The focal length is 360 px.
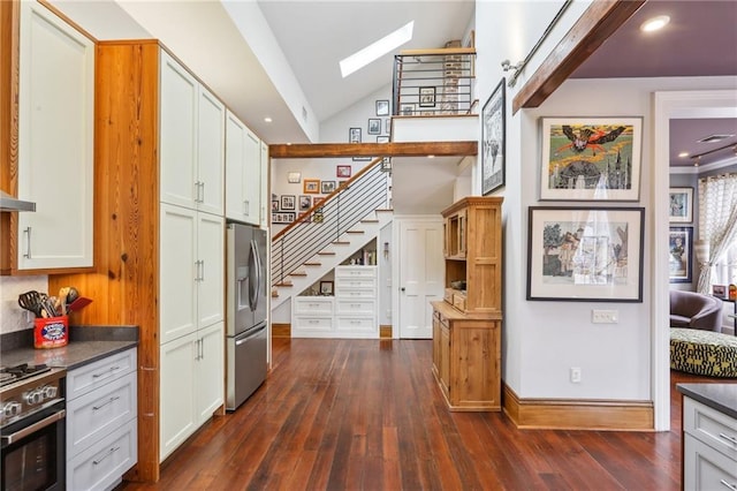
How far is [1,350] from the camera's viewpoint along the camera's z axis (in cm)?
196

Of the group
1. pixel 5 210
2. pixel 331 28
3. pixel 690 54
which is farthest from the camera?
pixel 331 28

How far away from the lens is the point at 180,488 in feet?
7.22

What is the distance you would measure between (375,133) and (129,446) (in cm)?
717

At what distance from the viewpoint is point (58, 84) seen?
1968 millimetres

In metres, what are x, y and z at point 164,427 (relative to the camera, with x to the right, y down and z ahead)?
(-1.32, 1.17, 2.34)

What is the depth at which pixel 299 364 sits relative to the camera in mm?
4703

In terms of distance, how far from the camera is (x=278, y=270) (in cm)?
707

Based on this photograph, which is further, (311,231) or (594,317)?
(311,231)

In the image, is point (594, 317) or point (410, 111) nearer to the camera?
point (594, 317)

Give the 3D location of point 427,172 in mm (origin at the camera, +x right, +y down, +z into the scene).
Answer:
(866, -1067, 5289)

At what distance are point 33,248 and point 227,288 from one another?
4.99ft

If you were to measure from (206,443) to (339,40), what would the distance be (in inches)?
204

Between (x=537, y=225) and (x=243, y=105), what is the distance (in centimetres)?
395

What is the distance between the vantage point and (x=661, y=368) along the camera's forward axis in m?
2.91

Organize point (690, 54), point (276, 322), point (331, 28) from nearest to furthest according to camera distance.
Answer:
point (690, 54)
point (331, 28)
point (276, 322)

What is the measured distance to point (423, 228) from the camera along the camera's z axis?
613 centimetres

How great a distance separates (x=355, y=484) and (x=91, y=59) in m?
3.06

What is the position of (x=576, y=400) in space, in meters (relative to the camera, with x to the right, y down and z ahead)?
(1.72, 1.28, 3.01)

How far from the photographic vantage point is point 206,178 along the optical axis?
2859mm

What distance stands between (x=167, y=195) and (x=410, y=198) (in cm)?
405

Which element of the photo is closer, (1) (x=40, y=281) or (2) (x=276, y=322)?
(1) (x=40, y=281)

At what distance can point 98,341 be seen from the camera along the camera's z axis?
2229 mm
